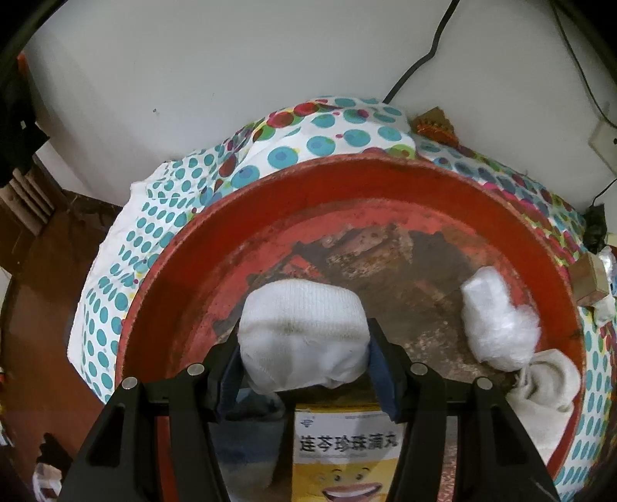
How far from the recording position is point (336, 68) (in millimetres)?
219

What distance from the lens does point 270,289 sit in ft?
0.326

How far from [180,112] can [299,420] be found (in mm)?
500

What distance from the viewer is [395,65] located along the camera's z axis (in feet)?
0.622

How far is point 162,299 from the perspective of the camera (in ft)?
0.407

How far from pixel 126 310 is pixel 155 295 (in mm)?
203

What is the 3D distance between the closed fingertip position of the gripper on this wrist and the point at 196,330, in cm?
7.4

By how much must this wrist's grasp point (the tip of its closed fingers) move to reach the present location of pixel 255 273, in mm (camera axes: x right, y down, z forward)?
(-35, -27, 28)

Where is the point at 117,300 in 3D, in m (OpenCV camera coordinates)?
(-0.264, 0.053, 0.250)

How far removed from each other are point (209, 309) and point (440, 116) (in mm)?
313

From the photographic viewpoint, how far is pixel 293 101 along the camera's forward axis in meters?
0.281

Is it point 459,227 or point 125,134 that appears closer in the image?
point 459,227

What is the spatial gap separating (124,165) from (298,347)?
0.854 meters

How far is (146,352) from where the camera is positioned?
0.363 ft

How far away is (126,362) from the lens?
9.5cm

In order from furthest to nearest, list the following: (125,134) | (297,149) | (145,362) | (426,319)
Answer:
(125,134) > (297,149) > (426,319) > (145,362)

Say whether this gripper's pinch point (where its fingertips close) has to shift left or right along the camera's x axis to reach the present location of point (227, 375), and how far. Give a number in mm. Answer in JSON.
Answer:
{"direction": "left", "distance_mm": 27}

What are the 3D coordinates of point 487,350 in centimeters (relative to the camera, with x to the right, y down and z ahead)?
(10.5, 5.1, 10.2)

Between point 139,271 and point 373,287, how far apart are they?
0.291 m

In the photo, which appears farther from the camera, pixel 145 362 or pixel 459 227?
pixel 459 227

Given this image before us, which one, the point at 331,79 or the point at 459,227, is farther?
the point at 331,79

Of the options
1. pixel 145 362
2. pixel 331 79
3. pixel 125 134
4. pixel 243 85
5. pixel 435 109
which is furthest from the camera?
pixel 125 134

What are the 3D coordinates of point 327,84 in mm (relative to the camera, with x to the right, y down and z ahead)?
(26, -227, 243)

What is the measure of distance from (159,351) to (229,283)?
0.068 metres

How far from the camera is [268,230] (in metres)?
0.172

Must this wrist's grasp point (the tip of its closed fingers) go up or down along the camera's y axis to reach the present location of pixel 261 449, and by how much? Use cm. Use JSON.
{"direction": "down", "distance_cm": 4.8}

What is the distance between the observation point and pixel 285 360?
0.281 ft
